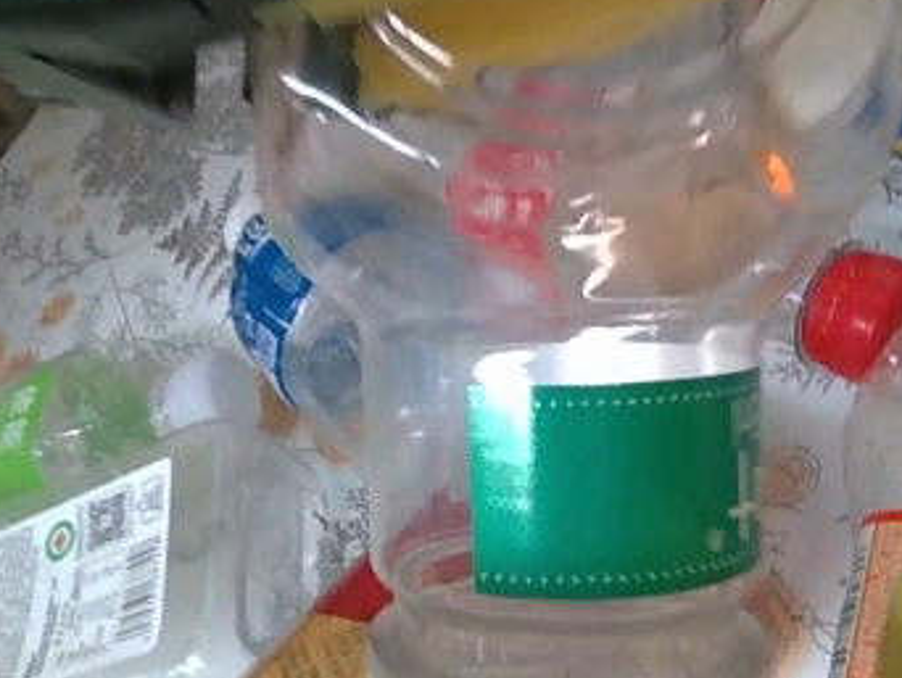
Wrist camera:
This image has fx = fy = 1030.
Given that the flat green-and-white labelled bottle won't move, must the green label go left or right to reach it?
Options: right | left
left

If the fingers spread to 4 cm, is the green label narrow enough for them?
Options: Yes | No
Yes

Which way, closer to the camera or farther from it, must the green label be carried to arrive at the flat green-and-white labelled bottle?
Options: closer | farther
farther

